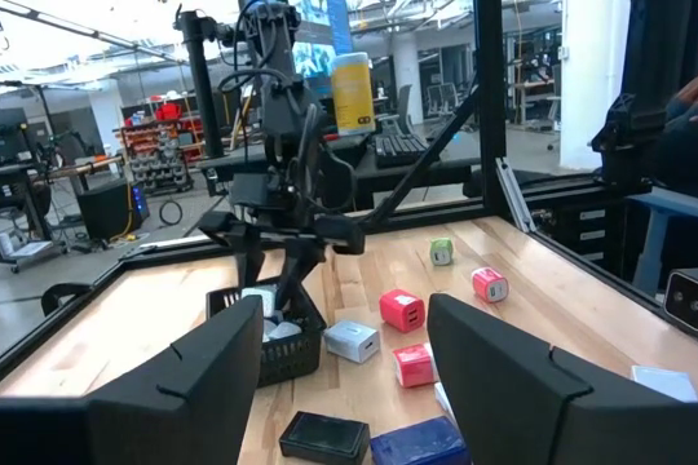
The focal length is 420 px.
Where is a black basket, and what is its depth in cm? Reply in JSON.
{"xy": [290, 355], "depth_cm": 39.2}
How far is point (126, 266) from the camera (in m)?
0.795
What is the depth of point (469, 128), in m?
0.768
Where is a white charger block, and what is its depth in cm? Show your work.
Pixel: (353, 341)
Edge pixels: (346, 357), (357, 322)
Apparent size = √((357 - 346)² + (357 - 322)²) = 37 px
Actual size ≈ 3.8 cm
Distance from the camera = focal length · actual size / apparent size = 420 · 3.8 / 37 = 43.1 cm
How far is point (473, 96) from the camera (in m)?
0.688
